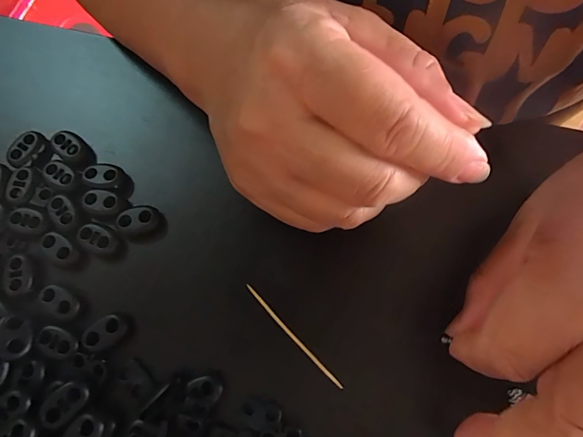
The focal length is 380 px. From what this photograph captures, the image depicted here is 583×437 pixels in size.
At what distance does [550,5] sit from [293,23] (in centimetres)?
10.0

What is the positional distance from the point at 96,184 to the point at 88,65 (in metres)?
0.58

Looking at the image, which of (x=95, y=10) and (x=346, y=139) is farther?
(x=95, y=10)

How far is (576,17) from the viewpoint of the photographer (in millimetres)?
140

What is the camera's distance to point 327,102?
0.11 metres

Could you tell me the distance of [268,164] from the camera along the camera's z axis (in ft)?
0.42

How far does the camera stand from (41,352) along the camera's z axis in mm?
175

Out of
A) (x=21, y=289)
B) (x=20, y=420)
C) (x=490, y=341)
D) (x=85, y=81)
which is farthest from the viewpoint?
(x=85, y=81)

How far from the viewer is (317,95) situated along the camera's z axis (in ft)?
0.37

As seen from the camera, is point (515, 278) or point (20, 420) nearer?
point (515, 278)

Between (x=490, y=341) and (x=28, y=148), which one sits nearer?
(x=490, y=341)

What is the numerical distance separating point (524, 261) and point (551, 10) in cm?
9.3

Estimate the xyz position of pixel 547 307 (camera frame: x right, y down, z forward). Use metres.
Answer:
(0.081, 0.028, 0.121)

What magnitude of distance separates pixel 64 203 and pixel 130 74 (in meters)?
0.63

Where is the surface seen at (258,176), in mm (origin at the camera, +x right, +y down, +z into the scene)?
(-12, -15, 136)

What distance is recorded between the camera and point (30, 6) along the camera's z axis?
610mm

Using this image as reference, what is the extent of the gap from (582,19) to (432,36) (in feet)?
0.17

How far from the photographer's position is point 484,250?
0.21 m

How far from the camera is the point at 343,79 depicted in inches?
4.29

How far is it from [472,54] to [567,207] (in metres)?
0.07

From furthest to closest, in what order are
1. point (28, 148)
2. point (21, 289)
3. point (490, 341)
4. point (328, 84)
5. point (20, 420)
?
point (28, 148) > point (21, 289) > point (20, 420) > point (490, 341) > point (328, 84)

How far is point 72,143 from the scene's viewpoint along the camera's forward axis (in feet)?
0.66

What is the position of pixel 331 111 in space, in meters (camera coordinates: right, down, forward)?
(0.012, -0.032, 0.114)
